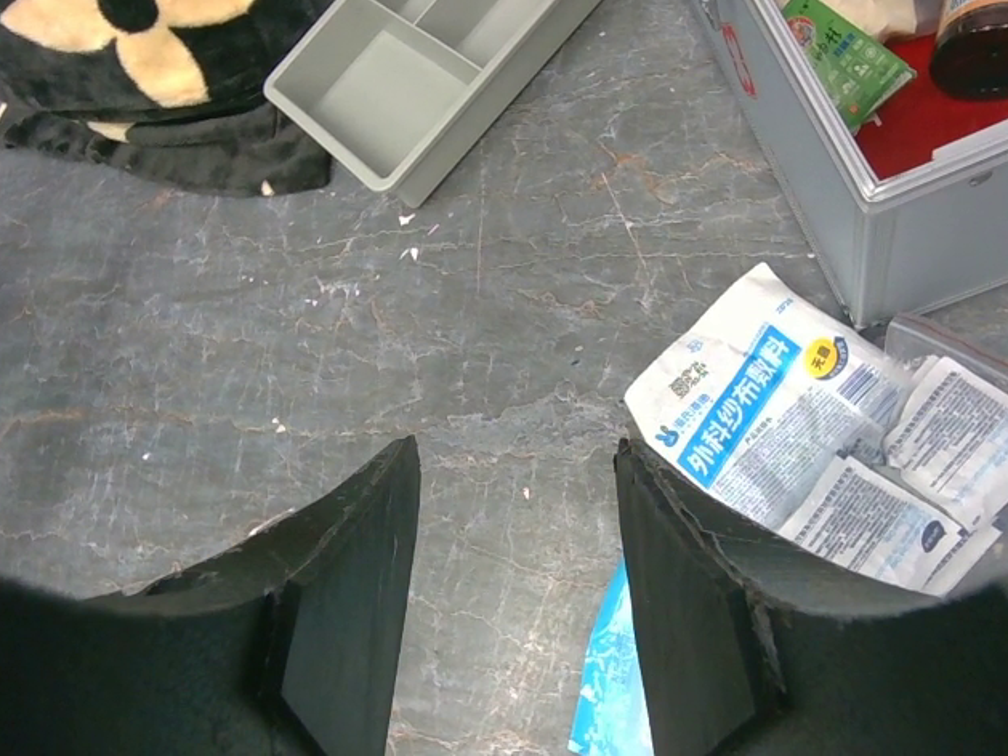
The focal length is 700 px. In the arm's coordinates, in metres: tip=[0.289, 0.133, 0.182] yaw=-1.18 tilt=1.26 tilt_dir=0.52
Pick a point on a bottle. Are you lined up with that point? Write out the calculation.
Bottle: at (1000, 28)
Where the gripper would land if it went straight down: (676, 537)
Gap right in the image ≈ 0.148 m
Gap up in the image ≈ 0.177 m
Image right, in the arm's axes = (cos(yaw), sin(yaw)) = (cos(-1.18), sin(-1.18)) = (0.381, -0.925)
Image up, in the arm's axes = (-sin(yaw), cos(yaw)) = (0.925, 0.381)
Move = gap right · image right + gap up · image up = 0.148 · (0.381, -0.925) + 0.177 · (0.925, 0.381) = (0.220, -0.069) m
Goal = tip + move = (0.289, 0.133) + (0.220, -0.069) = (0.509, 0.064) m
Distance to move = √(0.220² + (-0.069)²) = 0.231 m
Lined up (within 0.02 m)? 0.231 ≥ 0.02, so no
